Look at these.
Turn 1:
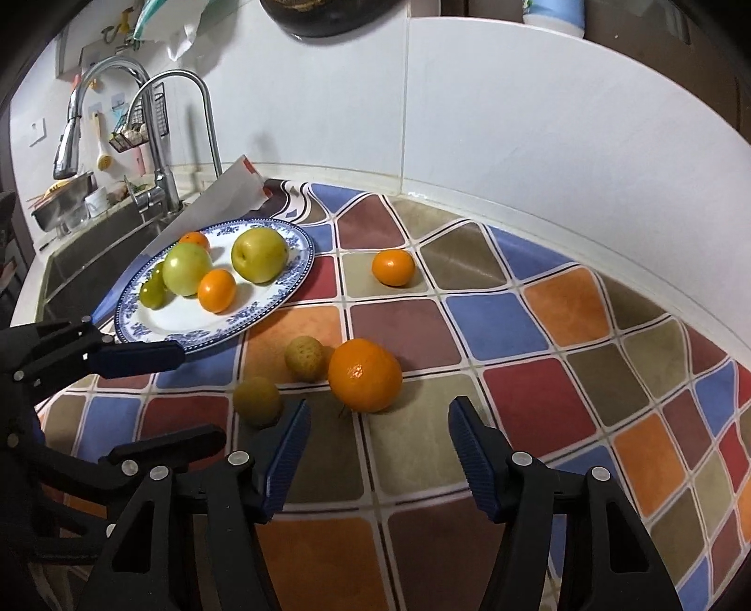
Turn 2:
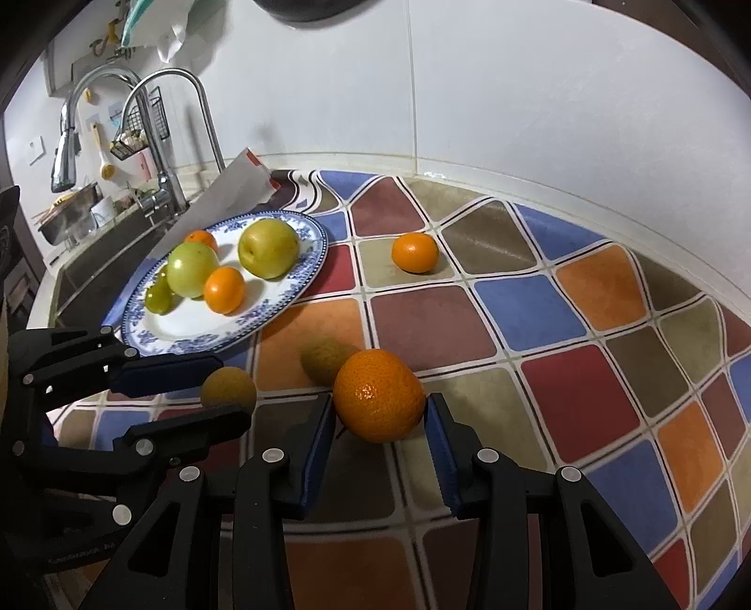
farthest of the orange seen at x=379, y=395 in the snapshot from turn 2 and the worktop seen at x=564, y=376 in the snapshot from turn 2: The worktop.
